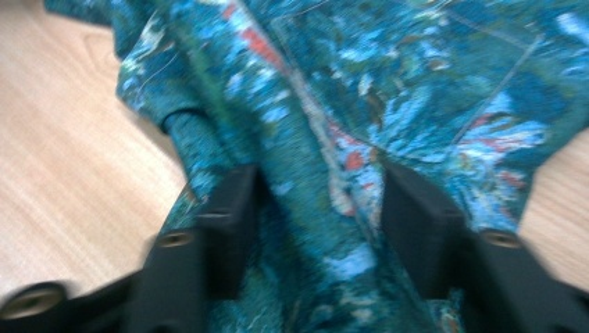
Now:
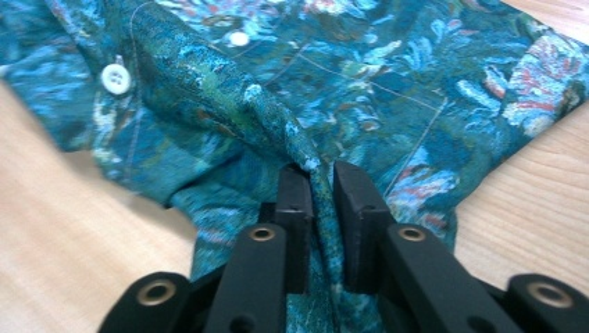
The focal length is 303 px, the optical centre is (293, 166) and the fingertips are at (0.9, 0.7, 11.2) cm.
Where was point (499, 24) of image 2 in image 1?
out of view
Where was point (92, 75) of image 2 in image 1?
out of view
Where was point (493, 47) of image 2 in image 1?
out of view
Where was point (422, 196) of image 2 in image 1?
[501, 149]
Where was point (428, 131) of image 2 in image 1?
[513, 73]
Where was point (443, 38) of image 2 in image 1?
out of view
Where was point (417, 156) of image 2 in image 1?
[496, 102]
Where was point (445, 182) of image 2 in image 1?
[530, 136]
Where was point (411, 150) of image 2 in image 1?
[489, 95]
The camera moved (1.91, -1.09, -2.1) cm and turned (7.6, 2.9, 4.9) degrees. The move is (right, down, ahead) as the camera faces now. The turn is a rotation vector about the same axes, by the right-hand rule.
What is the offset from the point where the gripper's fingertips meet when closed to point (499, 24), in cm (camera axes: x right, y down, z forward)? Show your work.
In image 1: out of view, so can't triangulate
Depth by eye ≈ 19.2 cm
Right of the camera ≈ 13.2 cm
Down from the camera ≈ -9.1 cm
From the fingertips = (right, down, depth) − fingertips = (13.2, -9.1, 19.2) − (0.9, 0.7, 11.2) = (12.3, -9.8, 8.0) cm
Between the fingers? no
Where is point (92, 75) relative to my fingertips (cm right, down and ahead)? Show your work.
In image 1: out of view, so can't triangulate
Depth by eye ≈ 18.7 cm
Right of the camera ≈ -12.6 cm
Down from the camera ≈ -5.7 cm
From the fingertips = (right, down, depth) − fingertips = (-12.6, -5.7, 18.7) − (0.9, 0.7, 11.2) = (-13.5, -6.4, 7.5) cm
Between the fingers? no
